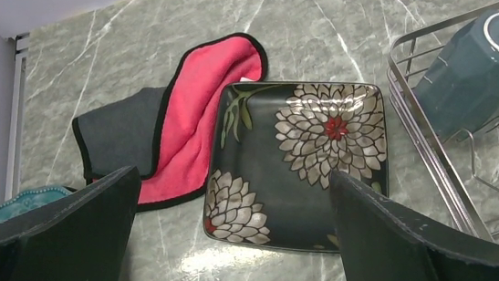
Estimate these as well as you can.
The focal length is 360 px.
Would nudging the camera rightward bring the dish rack at pixel [484, 172] closer to the middle of the view?
(A) no
(B) yes
(B) yes
Would a leftward sideways sweep of the gripper, in the camera's view, be the direction that could clip the grey-blue mug?
(A) no
(B) yes
(A) no
